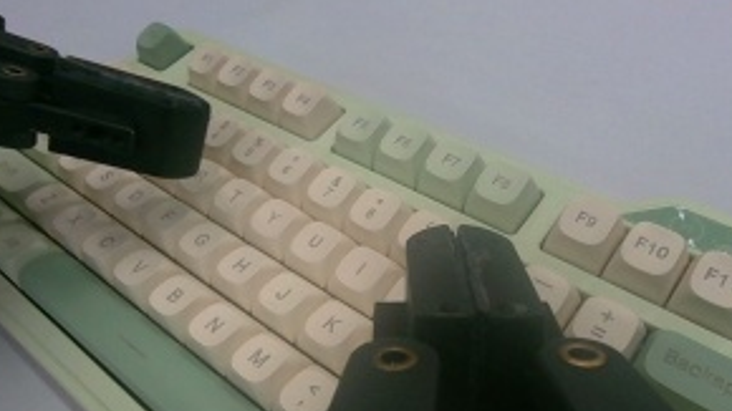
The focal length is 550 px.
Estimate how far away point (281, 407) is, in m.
0.14
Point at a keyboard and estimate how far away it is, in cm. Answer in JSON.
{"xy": [183, 293], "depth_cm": 16.4}
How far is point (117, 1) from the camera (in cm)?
35.3
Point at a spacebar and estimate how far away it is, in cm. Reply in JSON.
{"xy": [162, 371], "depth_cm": 15.0}
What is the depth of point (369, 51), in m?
0.29
